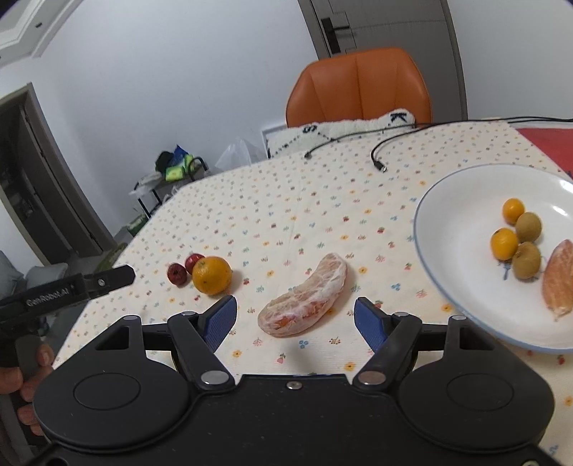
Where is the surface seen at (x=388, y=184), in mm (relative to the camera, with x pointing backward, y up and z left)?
(-312, 66, -115)

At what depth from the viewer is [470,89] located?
116.8 centimetres

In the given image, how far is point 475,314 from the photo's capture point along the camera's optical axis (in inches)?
4.83

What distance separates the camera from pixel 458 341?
67mm

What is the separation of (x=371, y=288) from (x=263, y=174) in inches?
12.67

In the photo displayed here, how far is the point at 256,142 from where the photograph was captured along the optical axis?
172.1 centimetres

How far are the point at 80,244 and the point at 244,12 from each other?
9.441 ft

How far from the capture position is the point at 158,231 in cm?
42.8

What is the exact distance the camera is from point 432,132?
15.93 inches

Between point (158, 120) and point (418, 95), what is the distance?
181.1cm

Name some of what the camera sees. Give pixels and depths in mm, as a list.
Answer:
- white plate (465, 200): 213 mm
- counter (287, 222): 317 mm
- orange (212, 275): 240 mm
- peeled pomelo segment (304, 298): 193 mm

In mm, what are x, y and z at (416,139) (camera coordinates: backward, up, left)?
(-396, 164, -204)

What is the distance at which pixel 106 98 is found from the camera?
1563 millimetres

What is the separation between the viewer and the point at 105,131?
1.759 meters

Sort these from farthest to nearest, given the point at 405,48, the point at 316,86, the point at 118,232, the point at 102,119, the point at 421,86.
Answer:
1. the point at 118,232
2. the point at 102,119
3. the point at 405,48
4. the point at 316,86
5. the point at 421,86

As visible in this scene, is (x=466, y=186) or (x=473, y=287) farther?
(x=466, y=186)

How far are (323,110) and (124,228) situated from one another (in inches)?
99.06

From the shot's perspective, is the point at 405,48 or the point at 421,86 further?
the point at 405,48
